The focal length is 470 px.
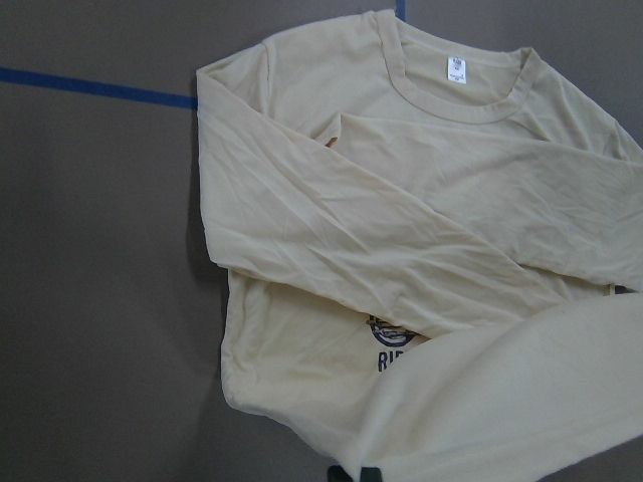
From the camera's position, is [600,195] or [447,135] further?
[600,195]

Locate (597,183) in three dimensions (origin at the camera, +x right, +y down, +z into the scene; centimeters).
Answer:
(29.8, -6.5, 50.4)

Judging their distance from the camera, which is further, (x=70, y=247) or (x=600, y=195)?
(x=600, y=195)

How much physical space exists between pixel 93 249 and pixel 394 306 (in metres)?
0.241

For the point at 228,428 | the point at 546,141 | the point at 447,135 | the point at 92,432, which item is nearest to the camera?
the point at 92,432

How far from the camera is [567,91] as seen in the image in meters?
0.504

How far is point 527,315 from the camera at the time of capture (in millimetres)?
455

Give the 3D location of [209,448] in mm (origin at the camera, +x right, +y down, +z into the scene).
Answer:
(-84, 152, 348)

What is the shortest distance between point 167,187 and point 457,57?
0.308 m

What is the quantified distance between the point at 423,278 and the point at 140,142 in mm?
261

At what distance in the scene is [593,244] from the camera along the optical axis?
1.619 ft

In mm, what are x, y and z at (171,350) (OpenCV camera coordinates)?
(-112, 80, 347)

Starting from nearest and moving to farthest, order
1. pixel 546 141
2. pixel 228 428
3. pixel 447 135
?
pixel 228 428 < pixel 447 135 < pixel 546 141

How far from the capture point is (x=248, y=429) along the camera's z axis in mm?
358

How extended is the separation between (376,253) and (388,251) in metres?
0.012

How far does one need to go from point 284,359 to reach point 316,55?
0.262 metres

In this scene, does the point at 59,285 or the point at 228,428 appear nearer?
the point at 59,285

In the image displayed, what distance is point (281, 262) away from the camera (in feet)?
1.225

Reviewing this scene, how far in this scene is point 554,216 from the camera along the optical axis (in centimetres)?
48.0

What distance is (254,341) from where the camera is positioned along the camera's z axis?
0.365 metres

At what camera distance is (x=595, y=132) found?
511 mm

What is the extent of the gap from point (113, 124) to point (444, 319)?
31.9cm

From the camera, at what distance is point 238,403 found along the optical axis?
13.82 inches
